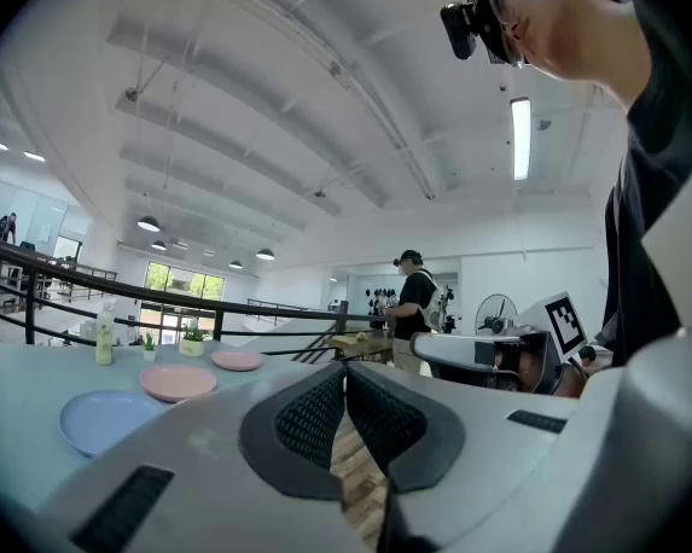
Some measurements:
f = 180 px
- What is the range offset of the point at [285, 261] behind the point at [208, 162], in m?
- The point at [285, 261] is farther from the camera than the point at [208, 162] by 3.13 m.
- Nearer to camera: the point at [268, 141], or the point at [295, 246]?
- Out of the point at [268, 141] and the point at [295, 246], closest to the camera is the point at [268, 141].
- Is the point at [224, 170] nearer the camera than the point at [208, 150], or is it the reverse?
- Comparing how far the point at [224, 170] and the point at [208, 150] are from the camera, the nearer is the point at [208, 150].
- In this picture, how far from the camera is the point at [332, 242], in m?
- Relative to the camera, the point at [332, 242] sits at a depth of 5.03 m.
